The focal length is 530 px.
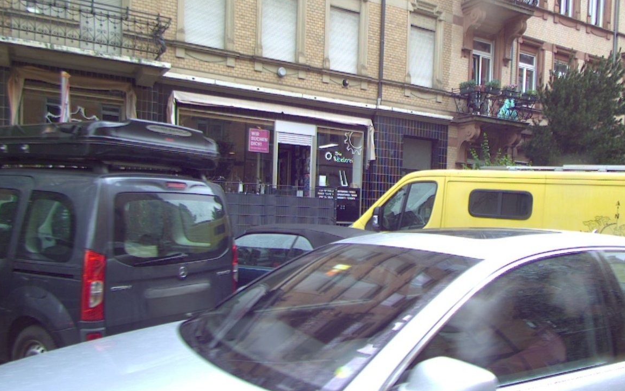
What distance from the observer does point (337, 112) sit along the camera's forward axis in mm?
15951

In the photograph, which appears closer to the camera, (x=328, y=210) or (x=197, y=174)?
(x=197, y=174)

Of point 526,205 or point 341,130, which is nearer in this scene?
point 526,205

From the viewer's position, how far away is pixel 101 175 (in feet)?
13.0

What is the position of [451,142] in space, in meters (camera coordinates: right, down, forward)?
(4.72, -1.72, 17.95)

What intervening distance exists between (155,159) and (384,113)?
1272 cm

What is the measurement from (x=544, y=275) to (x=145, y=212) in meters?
3.19

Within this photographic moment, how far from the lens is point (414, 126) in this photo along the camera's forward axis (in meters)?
17.1

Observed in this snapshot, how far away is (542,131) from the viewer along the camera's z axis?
15615 millimetres

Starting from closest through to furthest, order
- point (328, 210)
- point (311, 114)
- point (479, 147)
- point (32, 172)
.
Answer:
point (32, 172) < point (328, 210) < point (311, 114) < point (479, 147)

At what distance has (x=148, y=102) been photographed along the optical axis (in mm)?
13321

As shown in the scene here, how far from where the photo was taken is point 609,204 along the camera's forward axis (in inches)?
245

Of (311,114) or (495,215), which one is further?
(311,114)

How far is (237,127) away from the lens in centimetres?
2033

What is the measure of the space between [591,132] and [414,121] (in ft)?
17.5

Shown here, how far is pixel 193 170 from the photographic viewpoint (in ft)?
16.4

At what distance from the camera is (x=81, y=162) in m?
4.12

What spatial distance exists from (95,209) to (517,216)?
515 cm

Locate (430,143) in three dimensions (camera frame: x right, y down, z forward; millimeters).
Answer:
(3992, -1653, 17801)

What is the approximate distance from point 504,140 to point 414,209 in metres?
12.4

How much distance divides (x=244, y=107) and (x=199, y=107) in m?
1.22

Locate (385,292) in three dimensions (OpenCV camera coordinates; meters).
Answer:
(0.46, 0.59, 3.30)

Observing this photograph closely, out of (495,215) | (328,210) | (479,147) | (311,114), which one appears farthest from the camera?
(479,147)
